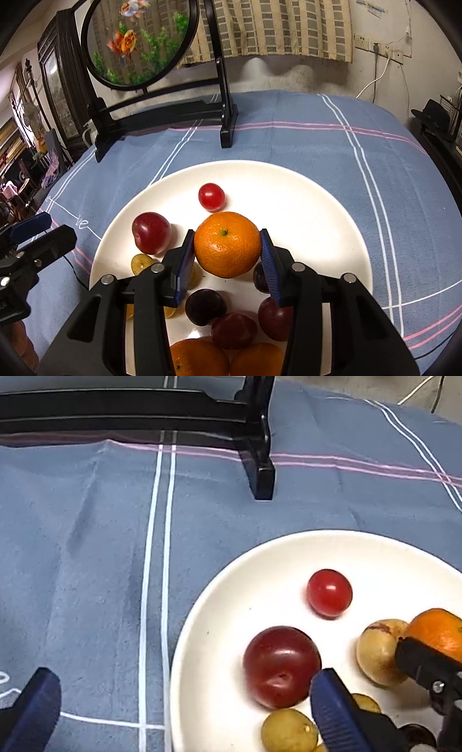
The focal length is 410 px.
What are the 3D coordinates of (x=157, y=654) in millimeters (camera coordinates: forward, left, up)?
(221, 41, -51)

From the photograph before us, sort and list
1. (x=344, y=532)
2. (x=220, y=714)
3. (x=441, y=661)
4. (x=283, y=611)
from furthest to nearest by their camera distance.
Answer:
1. (x=344, y=532)
2. (x=283, y=611)
3. (x=220, y=714)
4. (x=441, y=661)

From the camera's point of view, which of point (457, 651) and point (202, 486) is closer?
point (457, 651)

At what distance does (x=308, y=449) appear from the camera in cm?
41.2

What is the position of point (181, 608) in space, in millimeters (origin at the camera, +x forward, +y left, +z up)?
(250, 31, -28)

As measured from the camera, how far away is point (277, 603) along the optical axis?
0.822 feet

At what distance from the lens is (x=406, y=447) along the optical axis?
447 mm

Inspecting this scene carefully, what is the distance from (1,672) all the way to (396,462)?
422mm

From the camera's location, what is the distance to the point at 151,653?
0.723ft

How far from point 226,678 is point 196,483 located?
197 mm

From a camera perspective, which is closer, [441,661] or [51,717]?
[51,717]

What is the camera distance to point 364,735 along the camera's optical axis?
0.086 m

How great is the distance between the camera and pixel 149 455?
1.214ft

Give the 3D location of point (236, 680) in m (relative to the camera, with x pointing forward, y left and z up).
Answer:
(0.210, -0.004, -0.062)

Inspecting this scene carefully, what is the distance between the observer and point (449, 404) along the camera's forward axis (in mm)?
1018

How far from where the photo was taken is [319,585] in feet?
0.809

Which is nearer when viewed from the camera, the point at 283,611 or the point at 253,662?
the point at 253,662

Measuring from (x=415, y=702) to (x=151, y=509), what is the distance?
23.8 centimetres

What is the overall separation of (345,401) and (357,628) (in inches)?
15.09

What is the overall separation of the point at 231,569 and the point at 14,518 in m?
0.173

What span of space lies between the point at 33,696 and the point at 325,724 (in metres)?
0.081

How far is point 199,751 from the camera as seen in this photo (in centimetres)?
16.5

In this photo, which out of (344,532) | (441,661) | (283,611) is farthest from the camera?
(344,532)
